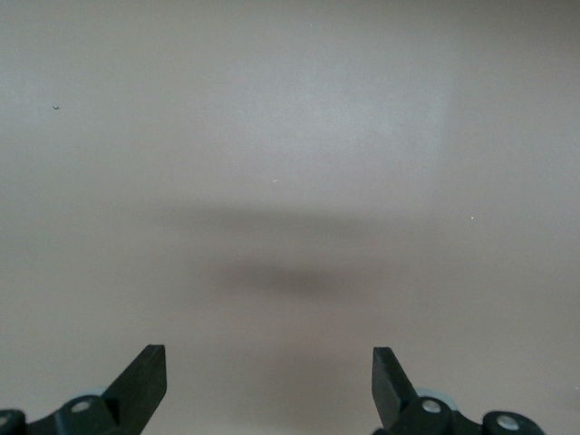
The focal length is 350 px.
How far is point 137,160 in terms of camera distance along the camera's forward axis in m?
0.482

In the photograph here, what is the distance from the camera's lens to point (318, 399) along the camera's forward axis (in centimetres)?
53.2

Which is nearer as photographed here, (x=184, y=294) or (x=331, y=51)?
(x=331, y=51)

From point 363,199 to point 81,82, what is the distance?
412 millimetres

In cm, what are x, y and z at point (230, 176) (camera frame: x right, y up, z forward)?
(-8.5, 6.2, 48.1)

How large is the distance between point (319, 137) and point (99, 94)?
0.302 m

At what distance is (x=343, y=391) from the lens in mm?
528

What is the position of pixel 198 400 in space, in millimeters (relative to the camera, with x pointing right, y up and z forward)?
(-145, -276, 539)

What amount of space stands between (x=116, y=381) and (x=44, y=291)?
509mm

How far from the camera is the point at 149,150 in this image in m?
0.479

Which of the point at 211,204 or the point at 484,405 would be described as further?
the point at 484,405

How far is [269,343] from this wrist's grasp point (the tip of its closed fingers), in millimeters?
375

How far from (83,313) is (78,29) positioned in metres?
0.396

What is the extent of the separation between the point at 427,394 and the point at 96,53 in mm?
671

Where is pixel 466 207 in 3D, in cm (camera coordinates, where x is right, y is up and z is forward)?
(23.7, 2.0, 47.7)

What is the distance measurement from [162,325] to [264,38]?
42.8 centimetres

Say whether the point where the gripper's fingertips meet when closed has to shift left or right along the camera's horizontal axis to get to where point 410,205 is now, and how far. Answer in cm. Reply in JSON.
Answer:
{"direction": "right", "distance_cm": 17.0}

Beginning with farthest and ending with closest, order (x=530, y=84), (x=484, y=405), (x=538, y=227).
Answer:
(x=484, y=405)
(x=538, y=227)
(x=530, y=84)

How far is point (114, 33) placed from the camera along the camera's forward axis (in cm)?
45.5

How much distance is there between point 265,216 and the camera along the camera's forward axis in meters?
0.488

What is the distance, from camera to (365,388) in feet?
1.727

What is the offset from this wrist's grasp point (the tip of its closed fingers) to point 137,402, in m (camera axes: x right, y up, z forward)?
(-0.045, -0.002, -0.041)

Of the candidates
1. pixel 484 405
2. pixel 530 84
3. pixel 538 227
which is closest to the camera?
pixel 530 84

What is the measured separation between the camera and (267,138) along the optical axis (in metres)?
0.471

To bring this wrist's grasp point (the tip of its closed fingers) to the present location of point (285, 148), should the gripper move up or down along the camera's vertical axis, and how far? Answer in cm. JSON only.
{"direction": "up", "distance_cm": 16.1}

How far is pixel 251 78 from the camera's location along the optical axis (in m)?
0.459

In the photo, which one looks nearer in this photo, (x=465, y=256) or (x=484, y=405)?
(x=465, y=256)
